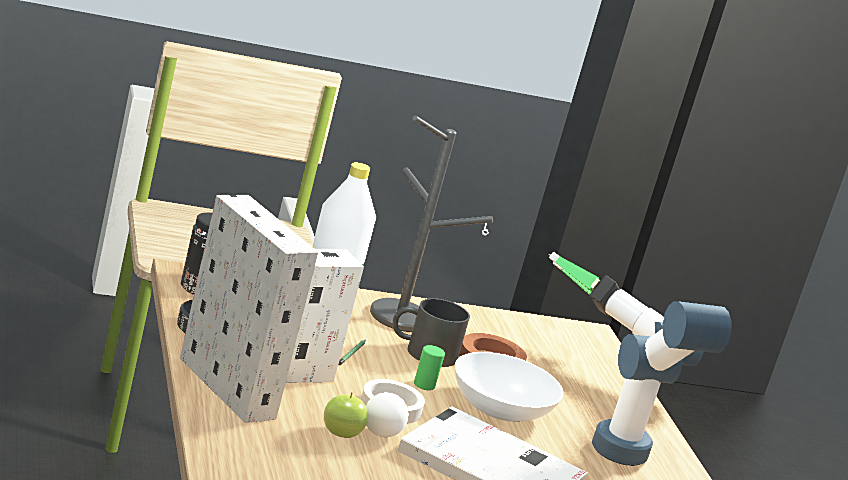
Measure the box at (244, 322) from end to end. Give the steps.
Physical span ~ 29.2 cm
Endpoints: (226, 404), (269, 212)
Span in pixels = sqrt((269 - 226)**2 + (404 - 212)**2) = 197 px
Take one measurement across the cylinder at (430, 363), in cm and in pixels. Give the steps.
Physical span ~ 7.3 cm
Endpoints: (423, 389), (435, 346)
Span in pixels = sqrt((435 - 423)**2 + (389 - 346)**2) = 45 px
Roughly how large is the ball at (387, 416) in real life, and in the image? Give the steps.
Physical span ~ 6.4 cm
Endpoints: (387, 393), (387, 436)
Span in pixels = 436 - 393 = 43 px
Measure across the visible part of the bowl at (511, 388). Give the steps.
Physical span ~ 17.3 cm
Endpoints: (455, 370), (556, 404)
Span in pixels = sqrt((556 - 455)**2 + (404 - 370)**2) = 107 px
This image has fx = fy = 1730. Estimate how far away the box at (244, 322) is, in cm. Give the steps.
Distance = focal length * physical span / span in pixels = 1730 * 29.2 / 197 = 256.4 cm
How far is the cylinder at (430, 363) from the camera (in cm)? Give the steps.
Distance = focal length * physical span / span in pixels = 1730 * 7.3 / 45 = 280.6 cm
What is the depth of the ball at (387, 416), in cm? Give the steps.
Distance = focal length * physical span / span in pixels = 1730 * 6.4 / 43 = 257.5 cm
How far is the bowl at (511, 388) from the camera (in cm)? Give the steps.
Distance = focal length * physical span / span in pixels = 1730 * 17.3 / 107 = 279.7 cm
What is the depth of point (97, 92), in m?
6.151
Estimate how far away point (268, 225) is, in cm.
251.6
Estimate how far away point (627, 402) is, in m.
2.708
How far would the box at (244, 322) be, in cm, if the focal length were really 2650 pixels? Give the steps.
Distance = focal length * physical span / span in pixels = 2650 * 29.2 / 197 = 392.8 cm
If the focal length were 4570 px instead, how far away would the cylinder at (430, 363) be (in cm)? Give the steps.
Distance = focal length * physical span / span in pixels = 4570 * 7.3 / 45 = 741.4 cm
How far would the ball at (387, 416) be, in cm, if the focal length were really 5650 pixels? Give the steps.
Distance = focal length * physical span / span in pixels = 5650 * 6.4 / 43 = 840.9 cm
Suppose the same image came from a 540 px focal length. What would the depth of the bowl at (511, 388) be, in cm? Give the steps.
Distance = focal length * physical span / span in pixels = 540 * 17.3 / 107 = 87.3 cm
